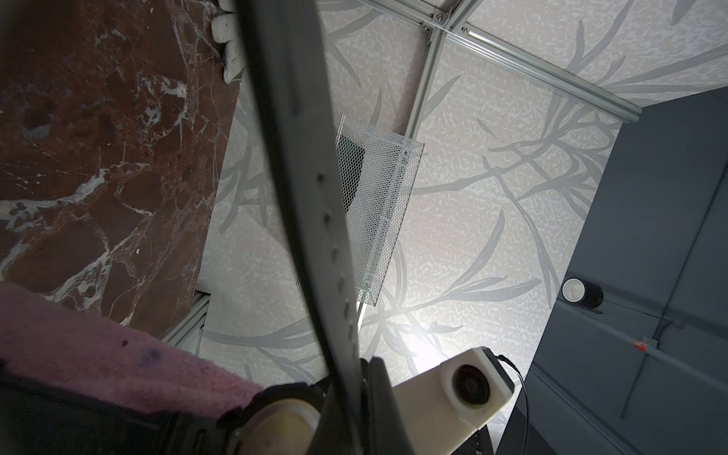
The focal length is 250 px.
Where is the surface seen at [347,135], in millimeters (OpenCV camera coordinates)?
(-30, -169, 509)

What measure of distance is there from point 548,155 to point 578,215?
19.2 cm

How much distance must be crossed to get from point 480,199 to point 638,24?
1.308ft

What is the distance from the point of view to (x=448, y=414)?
0.527 feet

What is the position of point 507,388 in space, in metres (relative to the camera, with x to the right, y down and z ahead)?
(0.085, 0.089, 0.149)

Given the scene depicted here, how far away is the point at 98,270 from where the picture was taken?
269mm

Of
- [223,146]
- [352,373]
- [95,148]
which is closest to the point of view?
[352,373]

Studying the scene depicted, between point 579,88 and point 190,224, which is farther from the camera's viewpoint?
point 579,88

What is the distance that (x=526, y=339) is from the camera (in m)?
0.76

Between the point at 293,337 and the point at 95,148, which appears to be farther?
the point at 293,337

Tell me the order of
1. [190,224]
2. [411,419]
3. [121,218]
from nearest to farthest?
[411,419]
[121,218]
[190,224]

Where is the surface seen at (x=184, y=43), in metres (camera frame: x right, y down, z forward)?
(-0.213, -0.205, 0.305)

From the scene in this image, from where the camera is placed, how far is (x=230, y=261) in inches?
24.52

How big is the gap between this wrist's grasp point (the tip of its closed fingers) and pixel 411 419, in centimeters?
11.1

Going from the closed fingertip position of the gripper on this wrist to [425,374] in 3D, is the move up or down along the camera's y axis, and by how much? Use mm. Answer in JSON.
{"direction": "down", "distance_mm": 45}

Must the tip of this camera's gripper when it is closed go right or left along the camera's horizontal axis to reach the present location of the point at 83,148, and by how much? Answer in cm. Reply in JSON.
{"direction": "left", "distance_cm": 24.0}

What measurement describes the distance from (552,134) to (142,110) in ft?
2.81

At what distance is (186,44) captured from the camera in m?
0.31

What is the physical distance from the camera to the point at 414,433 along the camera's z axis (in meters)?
0.17

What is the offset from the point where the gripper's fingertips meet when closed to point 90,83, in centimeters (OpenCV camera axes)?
(-22.4, -16.0, 11.4)

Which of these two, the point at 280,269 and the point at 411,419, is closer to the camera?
the point at 411,419

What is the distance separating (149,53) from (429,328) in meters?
0.75

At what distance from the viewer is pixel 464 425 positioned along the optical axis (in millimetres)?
155

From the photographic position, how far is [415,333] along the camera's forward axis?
716 millimetres

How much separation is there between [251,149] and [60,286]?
42.1 cm

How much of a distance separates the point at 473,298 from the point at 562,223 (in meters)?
0.32

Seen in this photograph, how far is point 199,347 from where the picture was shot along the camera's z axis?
0.64 meters
